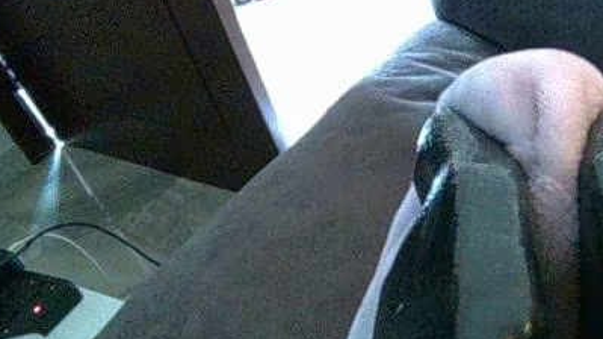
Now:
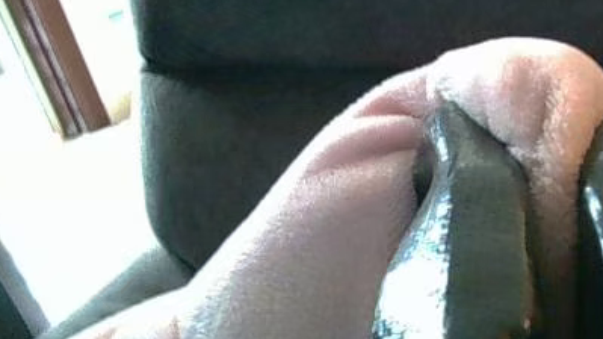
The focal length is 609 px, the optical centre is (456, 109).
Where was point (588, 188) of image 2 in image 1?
on the gripper
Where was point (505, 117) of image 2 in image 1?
moved
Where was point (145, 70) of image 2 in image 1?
out of view
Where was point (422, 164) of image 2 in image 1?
on the gripper
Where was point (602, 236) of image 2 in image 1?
on the gripper
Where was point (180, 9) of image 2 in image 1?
out of view
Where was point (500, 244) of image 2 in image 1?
on the gripper
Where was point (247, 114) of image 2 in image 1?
out of view
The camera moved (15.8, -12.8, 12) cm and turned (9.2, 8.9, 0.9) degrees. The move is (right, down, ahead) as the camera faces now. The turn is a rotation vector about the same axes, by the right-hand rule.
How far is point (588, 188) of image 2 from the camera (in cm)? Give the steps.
In image 1: it moves with the camera, so can't triangulate
Estimated depth: about 7.0 cm
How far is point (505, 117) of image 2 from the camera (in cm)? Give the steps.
In image 1: it moved, so can't triangulate
Estimated depth: about 8.3 cm
